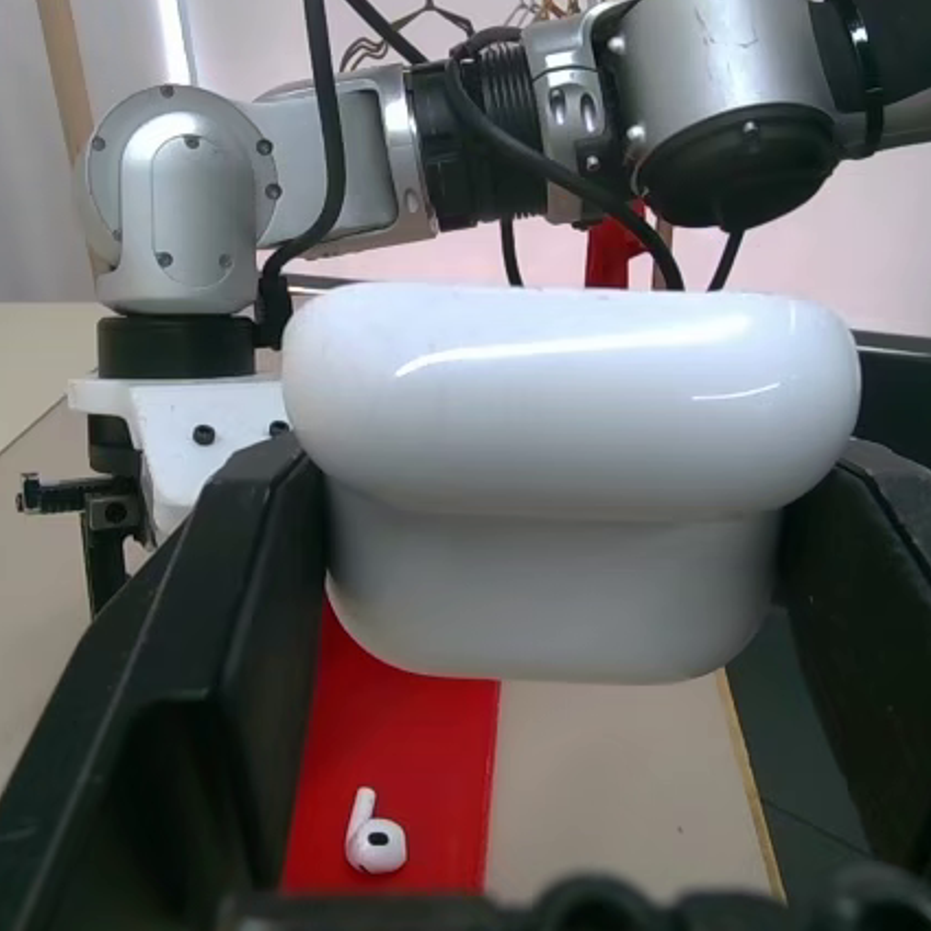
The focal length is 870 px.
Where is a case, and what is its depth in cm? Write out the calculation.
Pixel: (572, 450)
Opposite edges: (327, 478), (806, 491)
Size in pixels = sqrt((806 - 327)^2 + (491 - 478)^2) = 479 px
Actual size: about 4.5 cm
Depth = focal length * actual size / size in pixels = 870 * 4.5 / 479 = 8.2 cm
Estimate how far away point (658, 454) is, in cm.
7.6
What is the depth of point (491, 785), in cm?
26.6
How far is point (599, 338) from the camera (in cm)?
7.6
